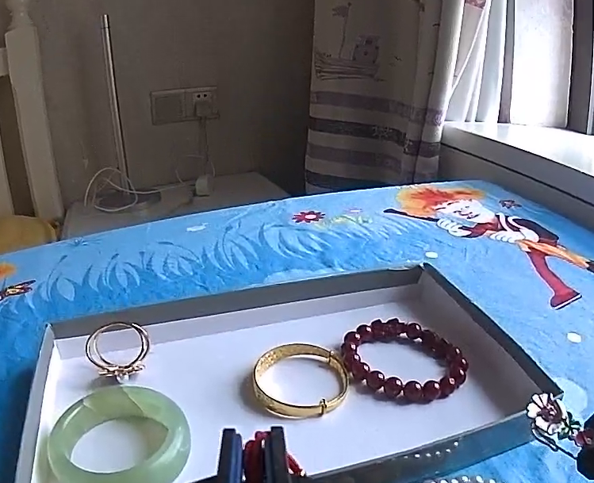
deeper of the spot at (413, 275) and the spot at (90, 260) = spot at (90, 260)
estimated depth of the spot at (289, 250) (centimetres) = 48.5
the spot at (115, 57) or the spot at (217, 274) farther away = spot at (115, 57)
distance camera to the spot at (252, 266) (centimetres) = 45.2
